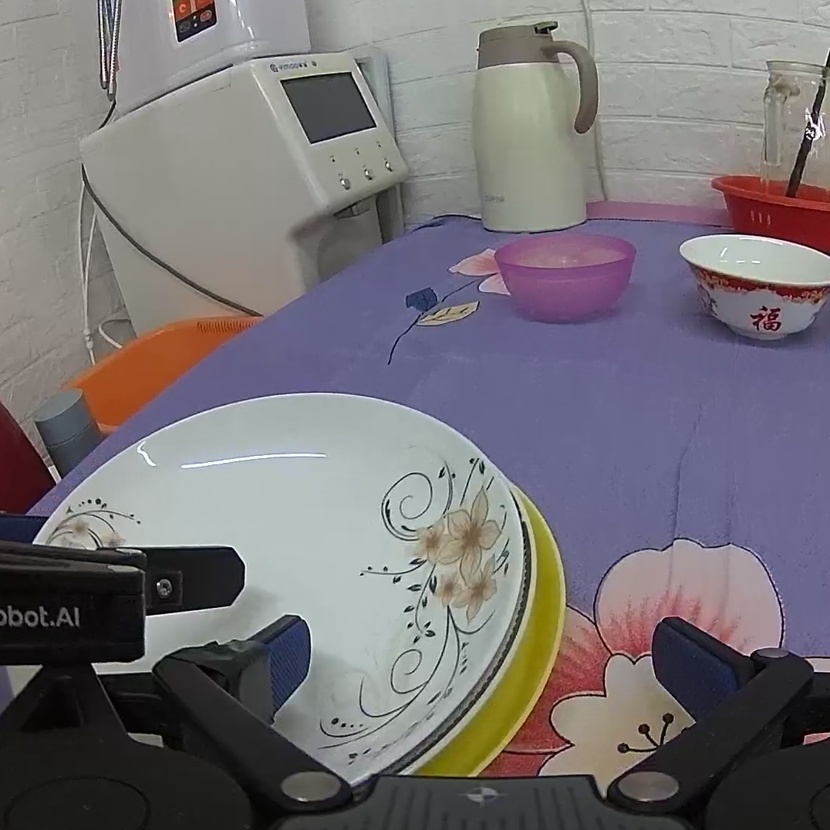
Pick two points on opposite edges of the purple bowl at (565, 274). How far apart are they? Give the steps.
Physical size ≈ 8.8 cm
Opposite edges: (501, 280), (631, 275)
Size in pixels = √((631 - 501)² + (280 - 275)²) = 130 px
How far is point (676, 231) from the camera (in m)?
0.581
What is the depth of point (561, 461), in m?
0.253
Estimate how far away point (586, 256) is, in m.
0.411
